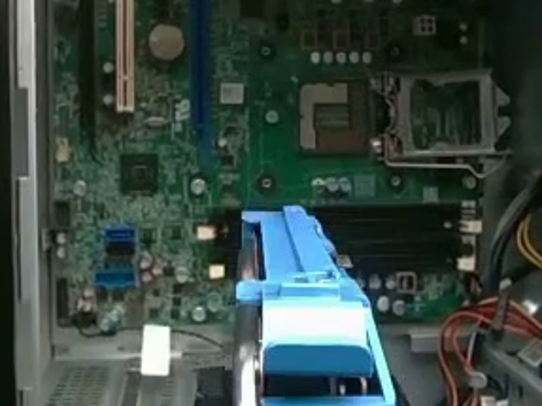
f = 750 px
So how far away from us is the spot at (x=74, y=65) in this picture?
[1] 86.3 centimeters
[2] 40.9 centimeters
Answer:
[2] 40.9 centimeters
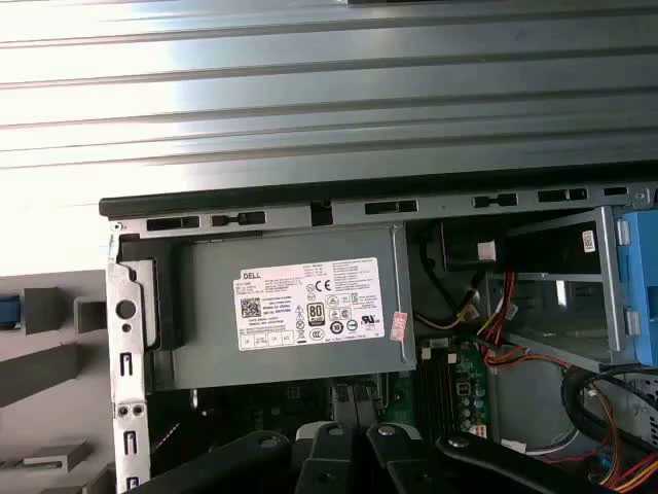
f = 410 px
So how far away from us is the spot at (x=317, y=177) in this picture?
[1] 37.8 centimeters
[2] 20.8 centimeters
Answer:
[1] 37.8 centimeters
